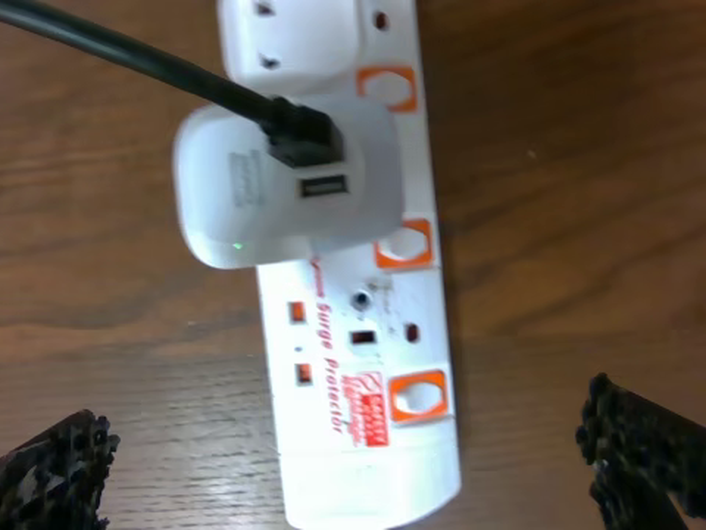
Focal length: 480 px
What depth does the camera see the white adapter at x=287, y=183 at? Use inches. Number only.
5.2
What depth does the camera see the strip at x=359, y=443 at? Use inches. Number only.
6.6
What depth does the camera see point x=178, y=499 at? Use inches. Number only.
7.9
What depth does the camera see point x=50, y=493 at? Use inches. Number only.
3.1
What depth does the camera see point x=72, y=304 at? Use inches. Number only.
7.9
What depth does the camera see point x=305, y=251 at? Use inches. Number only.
5.4
